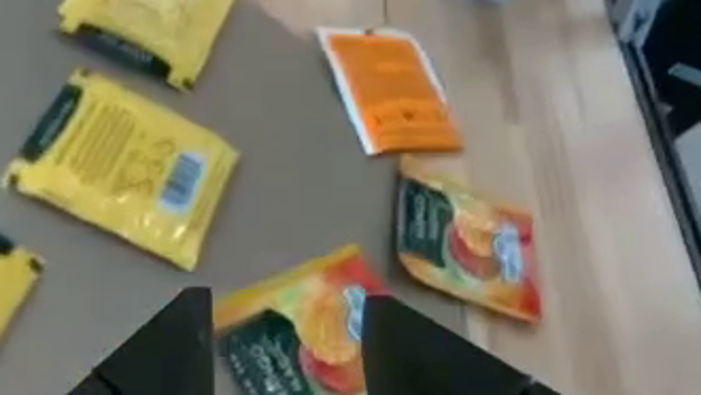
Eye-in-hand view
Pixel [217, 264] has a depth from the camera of 255 mm.
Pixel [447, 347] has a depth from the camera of 89 mm.
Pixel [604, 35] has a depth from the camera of 491 mm.
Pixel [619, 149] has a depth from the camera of 424 mm.
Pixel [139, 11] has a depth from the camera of 296 mm.
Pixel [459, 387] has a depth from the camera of 77 mm.
